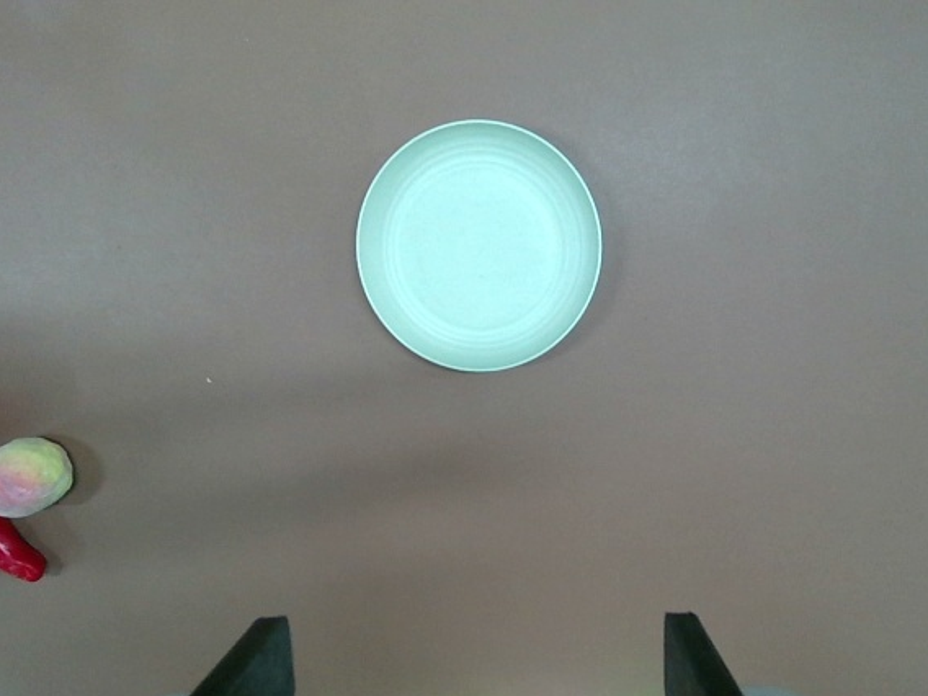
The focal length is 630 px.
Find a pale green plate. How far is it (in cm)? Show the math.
Pixel: (477, 247)
Edge pixels: (390, 158), (567, 334)
Apparent span = √((567 − 390)² + (334 − 158)²) = 250 px
Real span ≈ 22.9 cm
Depth = focal length × real span / apparent span = 630 × 22.9 / 250 = 57.7 cm
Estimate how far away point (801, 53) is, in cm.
55.9
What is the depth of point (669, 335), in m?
0.62
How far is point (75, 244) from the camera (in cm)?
61.1
